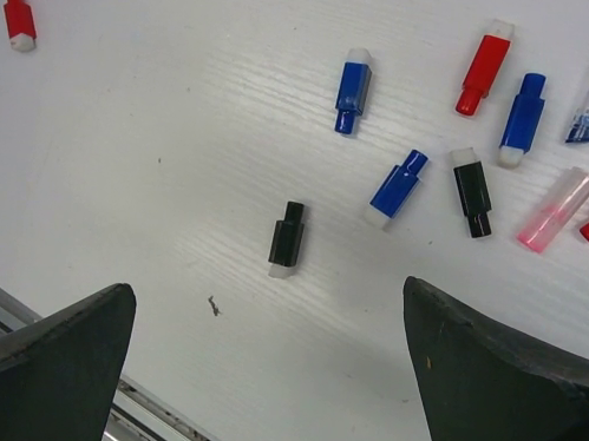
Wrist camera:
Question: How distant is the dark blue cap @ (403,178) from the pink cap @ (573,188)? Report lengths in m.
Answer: approx 0.070m

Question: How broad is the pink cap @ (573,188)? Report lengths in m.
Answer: The pink cap @ (573,188): about 0.014m.

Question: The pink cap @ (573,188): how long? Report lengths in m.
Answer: Probably 0.039m.

